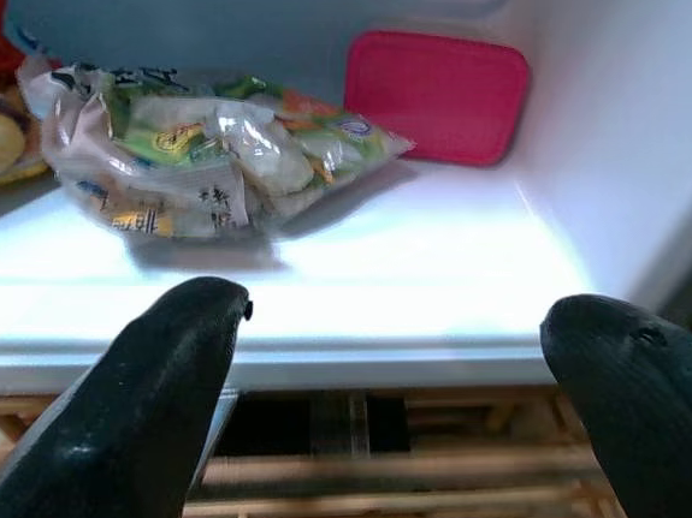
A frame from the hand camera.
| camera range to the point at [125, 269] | 20 cm |
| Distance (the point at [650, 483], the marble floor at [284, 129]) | Marble floor not found |
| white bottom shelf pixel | [396, 268] |
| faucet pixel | Not in view |
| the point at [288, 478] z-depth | 18 cm |
